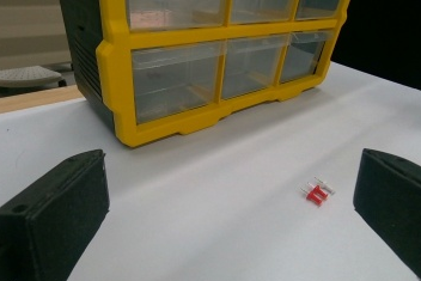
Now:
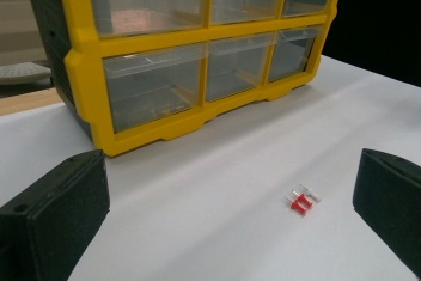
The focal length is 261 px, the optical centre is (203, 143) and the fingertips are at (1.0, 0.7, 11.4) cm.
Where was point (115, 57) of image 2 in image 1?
[142, 50]
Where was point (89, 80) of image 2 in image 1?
[117, 70]
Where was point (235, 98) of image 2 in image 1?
[248, 97]
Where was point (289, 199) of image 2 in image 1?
[304, 190]
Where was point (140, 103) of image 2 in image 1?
[159, 98]
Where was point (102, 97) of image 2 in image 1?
[128, 87]
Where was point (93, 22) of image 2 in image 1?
[125, 15]
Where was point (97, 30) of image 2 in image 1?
[128, 23]
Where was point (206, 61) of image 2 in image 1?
[223, 59]
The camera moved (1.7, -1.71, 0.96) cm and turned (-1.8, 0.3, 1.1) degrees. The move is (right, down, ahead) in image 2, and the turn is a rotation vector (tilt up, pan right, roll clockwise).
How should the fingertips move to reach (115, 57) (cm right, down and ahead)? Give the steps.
In image 1: (142, 50)
Lens distortion: small
Corrected for the turn = (142, 50) rotated by (1.8, -0.3, -1.1) degrees = (138, 42)
Parallax in x = 138 − 115 = 23 px
Pixels from centre = 138 − 203 = -65 px
Depth = (focal length × move right − pixels from centre × move ahead) ÷ parallax = (261 × 1.7 − (-65) × 0.96) ÷ 23 = (443.7 − (-62.4)) ÷ 23 = 506.1 ÷ 23 = 22.0 cm
Right of the camera = (x − centre x) × depth ÷ focal length = (115 − 203) × 22.0 ÷ 261 = -7.4 cm
Down from the camera = (y − centre y) × depth ÷ focal length = (57 − 143) × 22.0 ÷ 261 = -7.2 cm
Offset = (right, down, depth) − fingertips = (-7.4, -7.2, 22.0) − (1.0, 0.7, 11.4) = (-8.4, -7.9, 10.6) cm
Between the fingers? no
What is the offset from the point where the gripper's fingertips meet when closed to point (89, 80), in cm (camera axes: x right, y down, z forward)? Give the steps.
In image 1: (117, 70)
Lens distortion: small
Corrected for the turn = (117, 70) rotated by (1.8, -0.3, -1.1) degrees = (113, 63)
Parallax in x = 113 − 89 = 24 px
Pixels from centre = 113 − 203 = -90 px
Depth = (focal length × move right − pixels from centre × move ahead) ÷ parallax = (261 × 1.7 − (-90) × 0.96) ÷ 24 = (443.7 − (-86.4)) ÷ 24 = 530.1 ÷ 24 = 22.1 cm
Right of the camera ≈ -9.8 cm
Down from the camera ≈ -5.4 cm
Offset = (right, down, depth) − fingertips = (-9.8, -5.4, 22.1) − (1.0, 0.7, 11.4) = (-10.8, -6.1, 10.7) cm
Between the fingers? no
